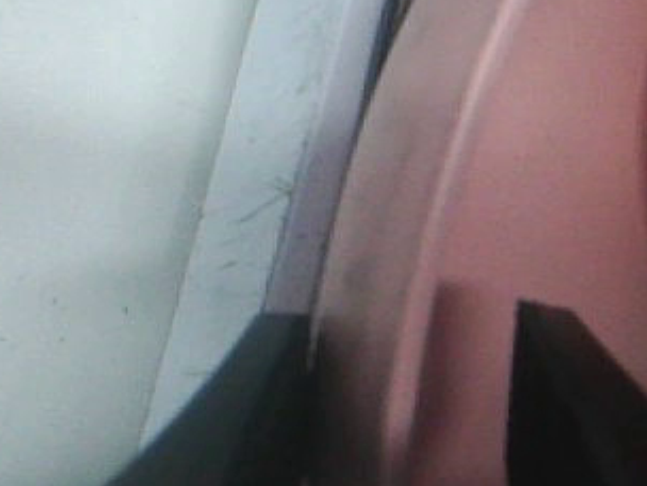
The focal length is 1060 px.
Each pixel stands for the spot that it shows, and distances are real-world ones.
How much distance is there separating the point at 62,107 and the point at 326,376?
95 mm

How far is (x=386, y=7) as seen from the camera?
158 mm

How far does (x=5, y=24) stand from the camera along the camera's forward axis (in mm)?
181

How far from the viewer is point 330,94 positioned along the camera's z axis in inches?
6.16

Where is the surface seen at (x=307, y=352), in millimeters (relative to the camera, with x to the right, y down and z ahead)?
(-2, 11, 113)

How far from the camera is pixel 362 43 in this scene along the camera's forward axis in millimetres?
157

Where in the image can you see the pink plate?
(582,69)

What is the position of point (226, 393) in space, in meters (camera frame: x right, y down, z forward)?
(-0.009, 0.013, 0.099)

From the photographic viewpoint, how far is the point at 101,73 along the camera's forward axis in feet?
0.626

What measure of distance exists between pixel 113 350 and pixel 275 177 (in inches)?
2.43

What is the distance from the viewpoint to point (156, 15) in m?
0.192

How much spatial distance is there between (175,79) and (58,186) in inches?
1.10

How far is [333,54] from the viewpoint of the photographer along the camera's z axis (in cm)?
15.6

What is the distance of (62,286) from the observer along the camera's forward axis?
199mm
